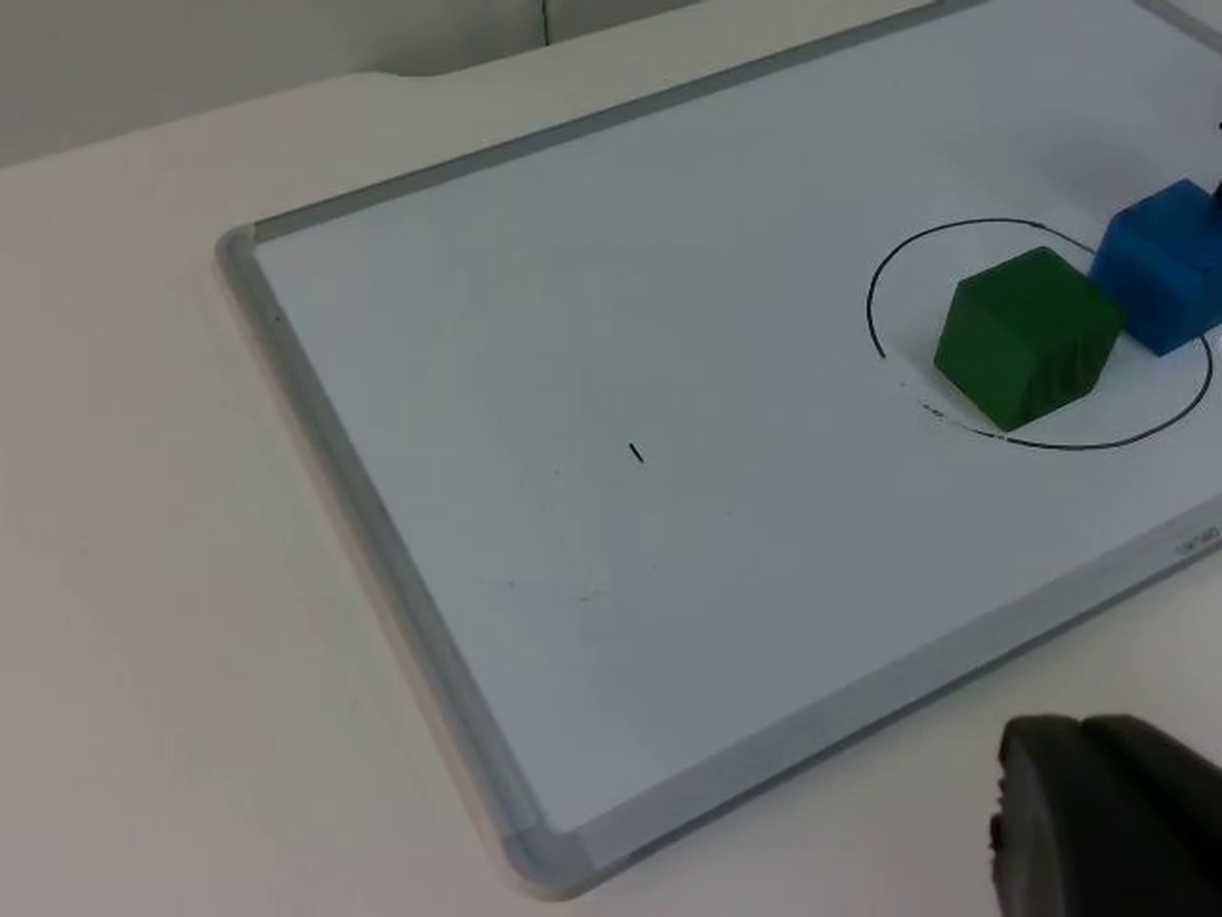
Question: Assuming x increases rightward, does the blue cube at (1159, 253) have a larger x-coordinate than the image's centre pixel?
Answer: yes

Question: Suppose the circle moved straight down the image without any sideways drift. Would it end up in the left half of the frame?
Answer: no

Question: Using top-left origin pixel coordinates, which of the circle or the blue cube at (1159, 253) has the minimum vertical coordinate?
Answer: the blue cube

